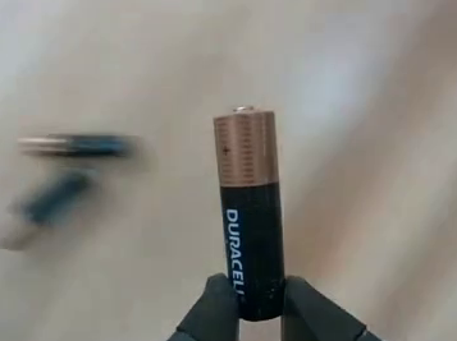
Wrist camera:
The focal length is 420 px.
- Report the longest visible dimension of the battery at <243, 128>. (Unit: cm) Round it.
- 5 cm
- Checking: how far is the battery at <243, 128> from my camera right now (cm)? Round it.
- 9 cm
